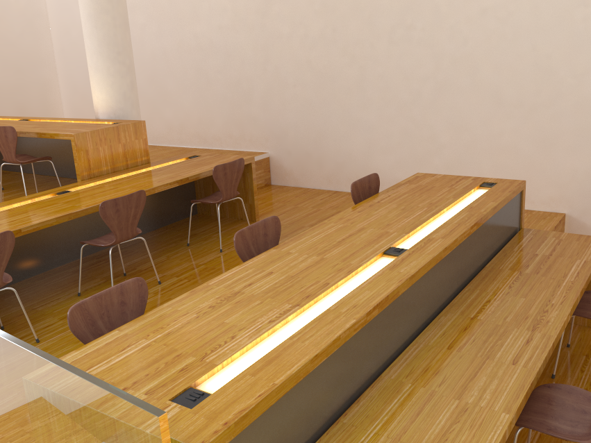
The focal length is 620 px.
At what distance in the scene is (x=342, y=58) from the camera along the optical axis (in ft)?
20.2

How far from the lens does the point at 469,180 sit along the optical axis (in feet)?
13.7

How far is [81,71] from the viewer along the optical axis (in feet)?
27.6

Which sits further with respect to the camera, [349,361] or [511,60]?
[511,60]

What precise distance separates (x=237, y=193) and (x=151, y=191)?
0.81 m

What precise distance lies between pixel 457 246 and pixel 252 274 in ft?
3.48

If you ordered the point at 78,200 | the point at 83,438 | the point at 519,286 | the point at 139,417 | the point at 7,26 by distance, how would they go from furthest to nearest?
the point at 7,26 → the point at 78,200 → the point at 519,286 → the point at 83,438 → the point at 139,417

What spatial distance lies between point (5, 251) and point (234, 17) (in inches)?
169

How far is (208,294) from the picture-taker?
100 inches

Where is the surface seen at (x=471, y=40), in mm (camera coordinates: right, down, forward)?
(1547, -1588, 5412)

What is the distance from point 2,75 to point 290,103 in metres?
4.11

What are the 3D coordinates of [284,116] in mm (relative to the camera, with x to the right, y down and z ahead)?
(-123, -1146, 6738)

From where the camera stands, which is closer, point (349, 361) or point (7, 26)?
point (349, 361)

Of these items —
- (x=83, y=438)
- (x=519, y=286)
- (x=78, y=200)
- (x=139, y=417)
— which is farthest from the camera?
(x=78, y=200)

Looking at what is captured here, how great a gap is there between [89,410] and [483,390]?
1.43 meters

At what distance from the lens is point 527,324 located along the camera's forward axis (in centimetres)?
281

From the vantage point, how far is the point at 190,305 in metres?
2.45

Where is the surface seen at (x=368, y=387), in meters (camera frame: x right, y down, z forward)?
(0.28, 0.65, 2.42)

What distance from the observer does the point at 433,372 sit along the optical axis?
246 centimetres

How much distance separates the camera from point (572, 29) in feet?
16.2

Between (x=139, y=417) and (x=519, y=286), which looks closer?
(x=139, y=417)

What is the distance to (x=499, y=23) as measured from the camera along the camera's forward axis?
5246mm

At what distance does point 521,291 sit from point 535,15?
2.93 m
